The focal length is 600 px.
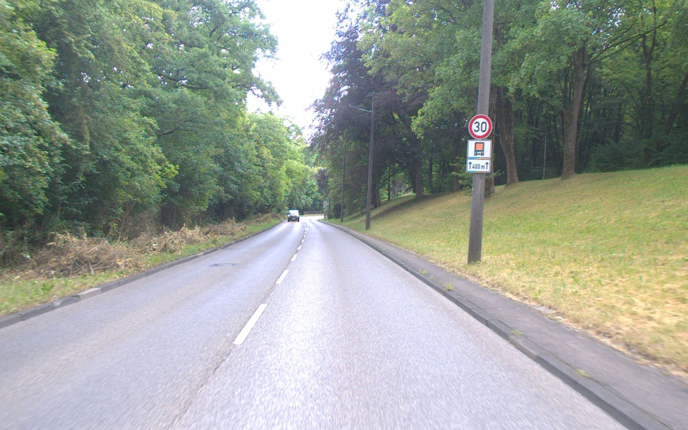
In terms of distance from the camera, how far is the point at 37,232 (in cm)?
1590

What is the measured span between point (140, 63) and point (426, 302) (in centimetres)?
1166

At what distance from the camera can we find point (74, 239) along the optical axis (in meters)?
14.8

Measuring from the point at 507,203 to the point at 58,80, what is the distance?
20828 millimetres

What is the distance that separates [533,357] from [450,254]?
1215cm

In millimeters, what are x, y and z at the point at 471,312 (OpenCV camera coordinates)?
(1974, 1440, 9239)

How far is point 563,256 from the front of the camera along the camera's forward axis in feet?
44.0

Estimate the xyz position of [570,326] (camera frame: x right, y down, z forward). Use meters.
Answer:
(2.95, 1.37, 7.72)

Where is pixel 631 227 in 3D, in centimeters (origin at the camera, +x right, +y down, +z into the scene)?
(702, 28, 1451)

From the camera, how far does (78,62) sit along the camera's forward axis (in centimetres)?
1505

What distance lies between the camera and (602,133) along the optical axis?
52.5m

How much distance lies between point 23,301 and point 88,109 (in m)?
7.92

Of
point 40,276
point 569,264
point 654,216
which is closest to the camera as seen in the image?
point 569,264

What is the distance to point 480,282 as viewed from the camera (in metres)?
12.5

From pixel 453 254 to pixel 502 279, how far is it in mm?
5880

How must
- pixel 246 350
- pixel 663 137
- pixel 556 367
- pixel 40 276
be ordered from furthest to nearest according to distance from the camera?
pixel 663 137, pixel 40 276, pixel 246 350, pixel 556 367

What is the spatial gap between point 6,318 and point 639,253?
1090 centimetres

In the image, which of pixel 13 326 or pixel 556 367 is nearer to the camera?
pixel 556 367

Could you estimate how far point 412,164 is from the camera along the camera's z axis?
206 ft

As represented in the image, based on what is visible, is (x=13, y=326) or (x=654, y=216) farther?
(x=654, y=216)

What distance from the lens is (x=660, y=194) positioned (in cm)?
1722

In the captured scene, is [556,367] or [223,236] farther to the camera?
[223,236]

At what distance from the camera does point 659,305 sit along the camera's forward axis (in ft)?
24.8
